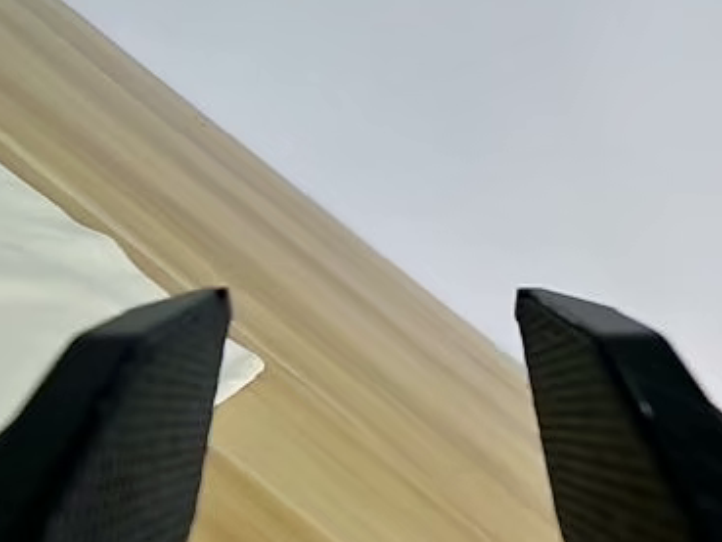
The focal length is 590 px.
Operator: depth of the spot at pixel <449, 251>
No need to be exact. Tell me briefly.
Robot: About 65 cm.
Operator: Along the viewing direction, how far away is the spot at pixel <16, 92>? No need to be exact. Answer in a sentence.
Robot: It's about 41 cm away.
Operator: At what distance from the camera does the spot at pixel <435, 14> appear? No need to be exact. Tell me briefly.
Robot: 59 cm from the camera.
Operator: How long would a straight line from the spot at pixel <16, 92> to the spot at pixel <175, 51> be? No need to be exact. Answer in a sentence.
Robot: I'd say 25 cm.
